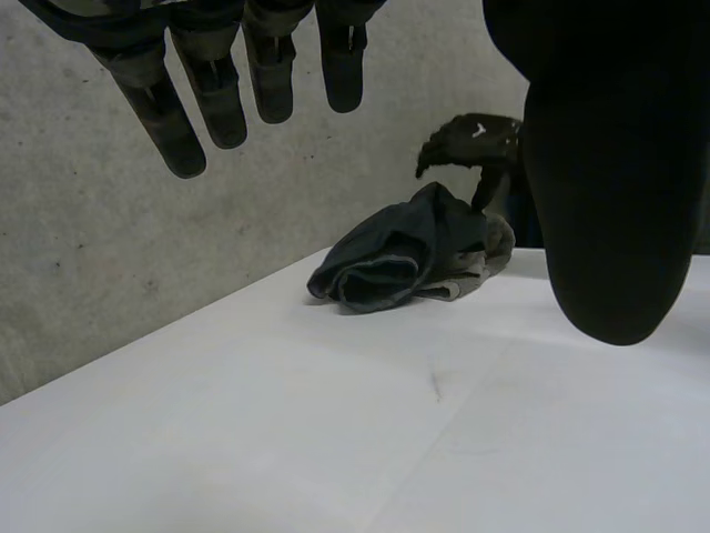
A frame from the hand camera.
sensor-to-spot at column 152, row 202 distance: 0.710 m
depth to the spot at column 366, row 463: 0.348 m
the garment near column 405, row 261 or the spot at column 417, row 465 farther away: the garment near column 405, row 261
deeper object, the spot at column 81, row 321 vs the spot at column 183, row 275: the spot at column 183, row 275
the spot at column 447, row 161 distance to camera: 0.602 m
the spot at column 124, row 218 depth: 0.678 m
spatial distance the spot at column 152, row 202 to the garment near column 405, row 261: 0.426 m
